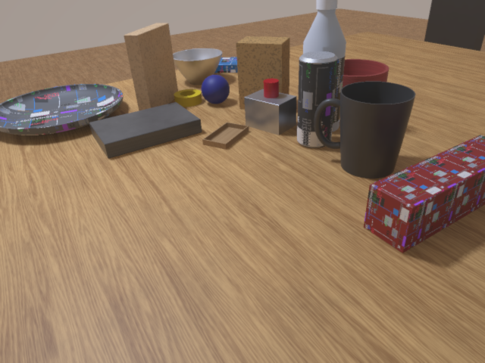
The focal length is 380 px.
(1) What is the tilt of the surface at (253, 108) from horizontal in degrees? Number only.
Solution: 90
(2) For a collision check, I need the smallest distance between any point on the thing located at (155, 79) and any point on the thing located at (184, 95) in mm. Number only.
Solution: 10
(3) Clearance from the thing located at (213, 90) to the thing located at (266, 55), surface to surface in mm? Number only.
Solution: 30
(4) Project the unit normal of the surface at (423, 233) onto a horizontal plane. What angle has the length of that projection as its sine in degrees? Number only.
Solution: 90
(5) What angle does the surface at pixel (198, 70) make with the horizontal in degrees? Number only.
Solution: 61
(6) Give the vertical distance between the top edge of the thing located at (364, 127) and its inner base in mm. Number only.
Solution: 102
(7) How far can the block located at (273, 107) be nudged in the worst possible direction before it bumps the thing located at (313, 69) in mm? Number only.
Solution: 33
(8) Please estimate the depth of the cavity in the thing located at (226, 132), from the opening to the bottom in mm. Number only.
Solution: 8
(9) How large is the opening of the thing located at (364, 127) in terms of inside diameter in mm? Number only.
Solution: 86
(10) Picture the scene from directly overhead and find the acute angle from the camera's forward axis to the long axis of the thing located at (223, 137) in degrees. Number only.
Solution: 31
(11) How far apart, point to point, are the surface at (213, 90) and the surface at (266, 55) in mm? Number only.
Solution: 126
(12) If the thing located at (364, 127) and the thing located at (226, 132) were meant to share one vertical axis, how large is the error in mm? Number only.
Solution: 229
